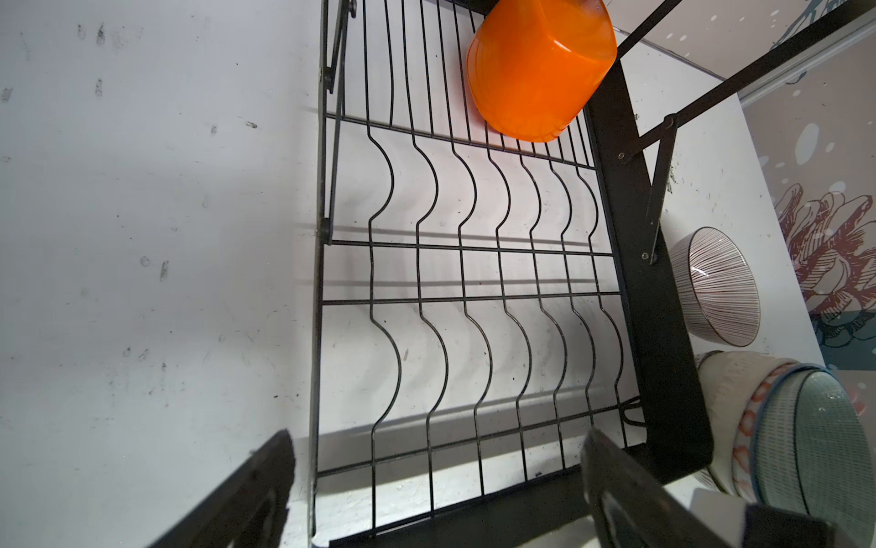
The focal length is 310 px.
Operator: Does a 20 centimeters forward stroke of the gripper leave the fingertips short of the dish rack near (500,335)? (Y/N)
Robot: N
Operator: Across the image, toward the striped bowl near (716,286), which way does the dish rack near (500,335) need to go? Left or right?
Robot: right
